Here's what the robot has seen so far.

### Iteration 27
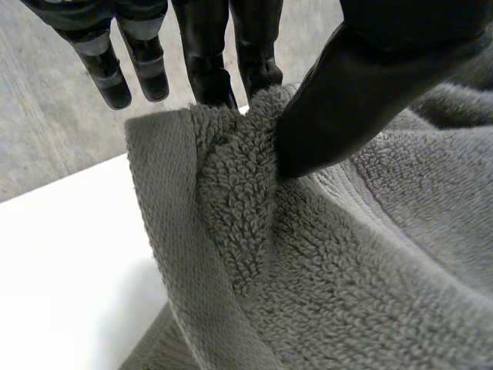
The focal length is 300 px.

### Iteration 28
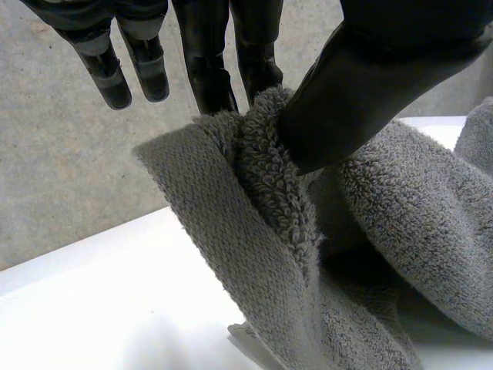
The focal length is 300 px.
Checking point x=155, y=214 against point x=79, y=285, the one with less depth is point x=79, y=285.
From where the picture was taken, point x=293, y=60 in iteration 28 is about seventy-nine centimetres away.
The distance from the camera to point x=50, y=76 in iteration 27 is forty-nine centimetres.
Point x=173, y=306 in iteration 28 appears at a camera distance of thirty-six centimetres.
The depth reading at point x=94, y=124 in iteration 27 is fifty-five centimetres.
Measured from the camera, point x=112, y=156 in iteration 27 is fifty-eight centimetres away.
